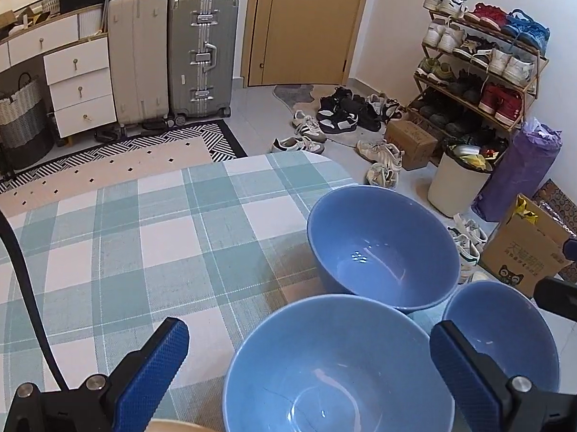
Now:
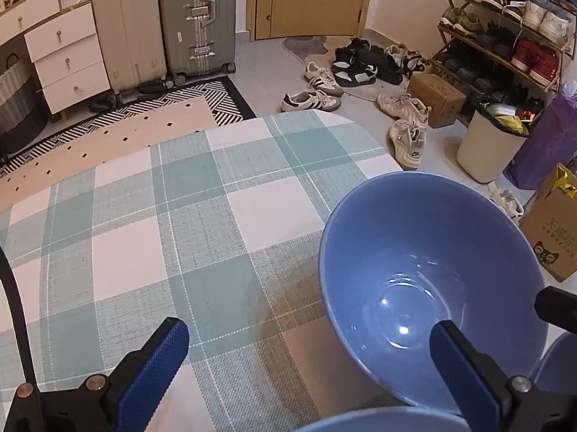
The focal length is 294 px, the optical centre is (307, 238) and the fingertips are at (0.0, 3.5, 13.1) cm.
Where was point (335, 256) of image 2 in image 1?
[320, 239]
